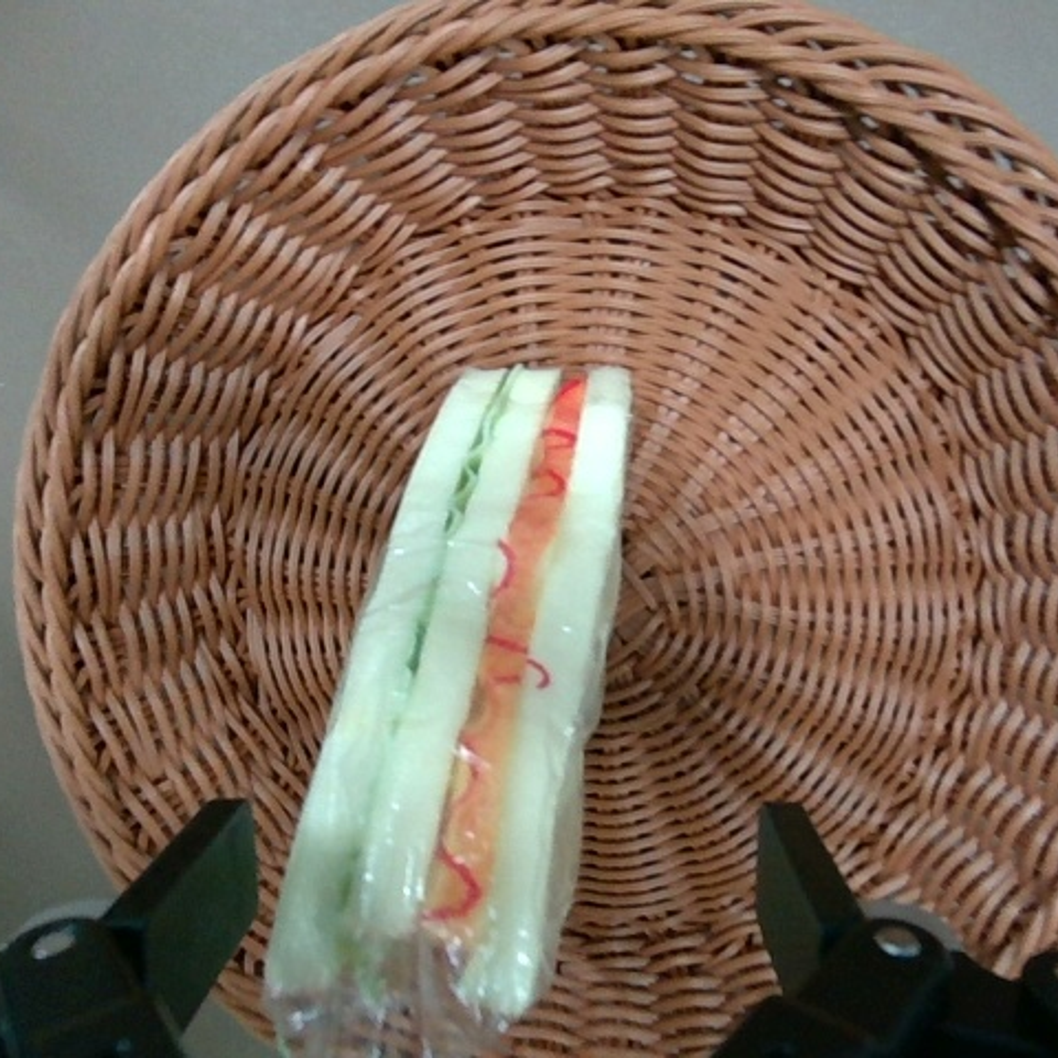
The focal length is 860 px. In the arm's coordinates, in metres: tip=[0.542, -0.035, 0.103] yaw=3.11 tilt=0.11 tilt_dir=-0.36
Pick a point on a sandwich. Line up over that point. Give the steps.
Sandwich: pixel (494, 706)
Spot straight below the gripper: (513, 814)
Offset right in the picture ≈ -0.004 m
Offset up in the picture ≈ 0.020 m
Picture right, in the arm's axes = (cos(yaw), sin(yaw)) = (cos(3.11), sin(3.11)) = (-1.000, 0.032)
Picture up, in the arm's axes = (-sin(yaw), cos(yaw)) = (-0.032, -1.000)
Move = offset right × picture right + offset up × picture up = -0.004 × (-1.000, 0.032) + 0.020 × (-0.032, -1.000) = (0.003, -0.020) m
New position = tip + move = (0.542, -0.035) + (0.003, -0.020) = (0.545, -0.055) m
Length of the move = √(0.003² + (-0.020)²) = 0.02022 m
Lined up before moving (within 0.02 m)? 0.02022 ≥ 0.02, so no
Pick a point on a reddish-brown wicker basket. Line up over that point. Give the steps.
Reddish-brown wicker basket: pixel (900, 397)
Spot straight below the gripper: (513, 814)
Offset right in the picture ≈ 0.094 m
Offset up in the picture ≈ 0.080 m
Picture right, in the arm's axes = (cos(yaw), sin(yaw)) = (cos(3.11), sin(3.11)) = (-1.000, 0.032)
Picture up, in the arm's axes = (-sin(yaw), cos(yaw)) = (-0.032, -1.000)
Move = offset right × picture right + offset up × picture up = 0.094 × (-1.000, 0.032) + 0.080 × (-0.032, -1.000) = (-0.097, -0.077) m
New position = tip + move = (0.542, -0.035) + (-0.097, -0.077) = (0.445, -0.112) m
Length of the move = √((-0.097)² + (-0.077)²) = 0.124 m
Lined up before moving (within 0.02 m)? 0.124 ≥ 0.02, so no
